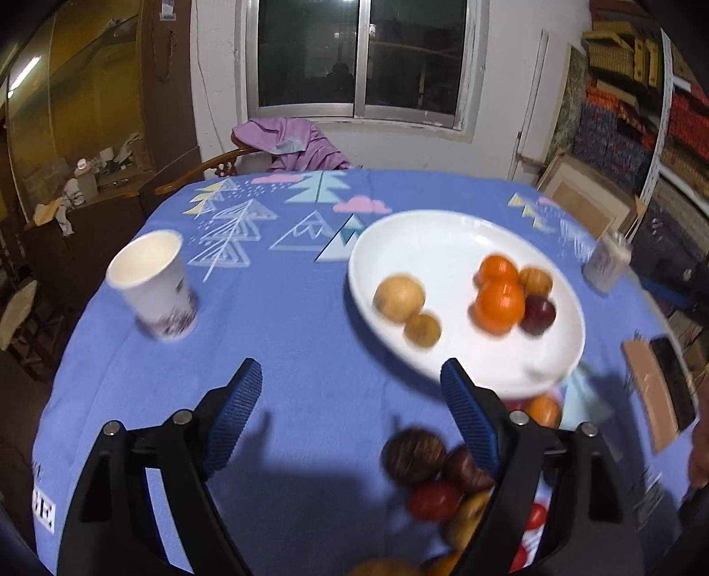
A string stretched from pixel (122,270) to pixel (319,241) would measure 22.7 cm.
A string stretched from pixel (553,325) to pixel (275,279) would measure 30.5 cm.
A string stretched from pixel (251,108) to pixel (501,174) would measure 140.2 cm.
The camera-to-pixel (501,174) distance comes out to 127.3 cm.
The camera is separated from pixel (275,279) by 28.0 cm.
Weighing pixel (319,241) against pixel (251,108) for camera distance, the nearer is pixel (319,241).
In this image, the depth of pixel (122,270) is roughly 17.3 cm.
